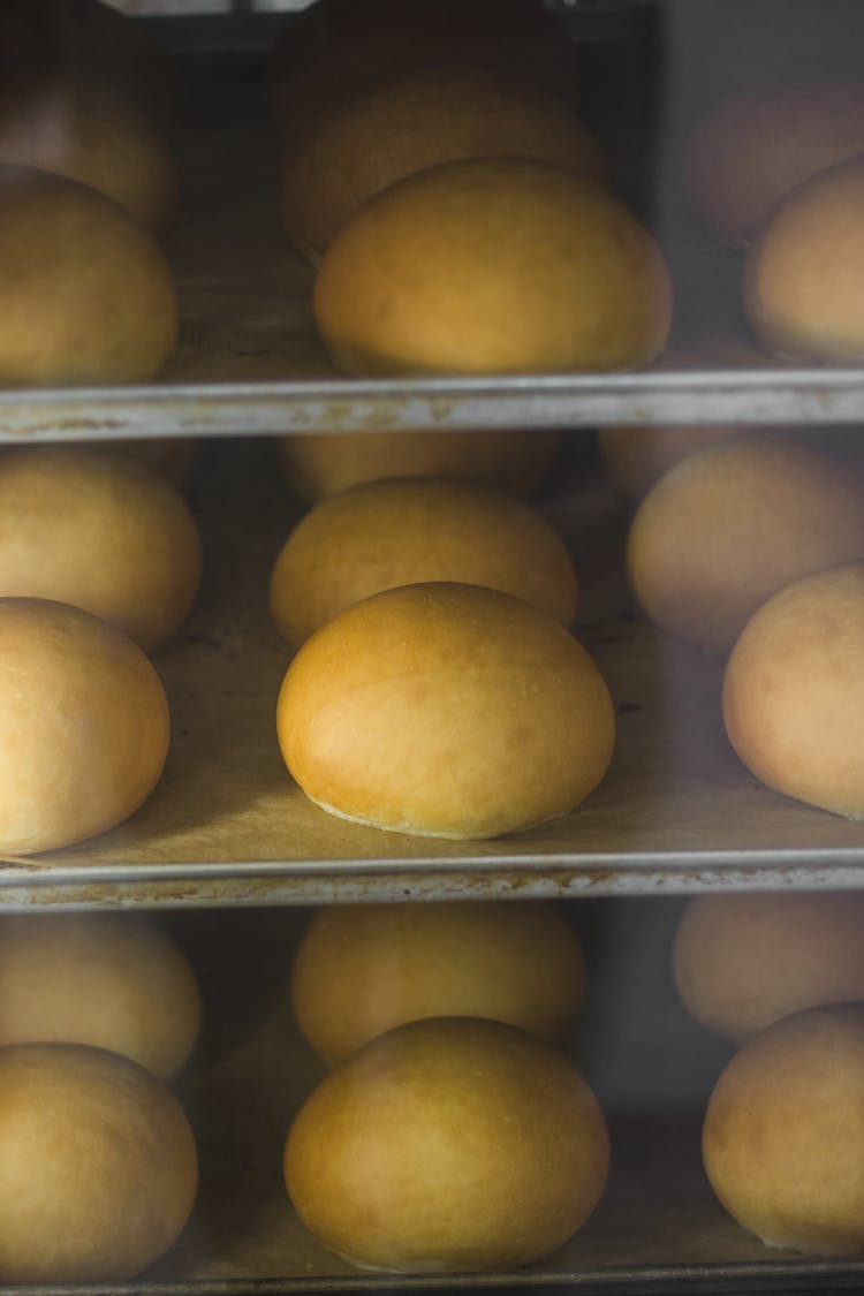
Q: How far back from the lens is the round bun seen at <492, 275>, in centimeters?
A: 65.8 cm
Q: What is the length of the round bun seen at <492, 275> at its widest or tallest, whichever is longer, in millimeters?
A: 105 mm
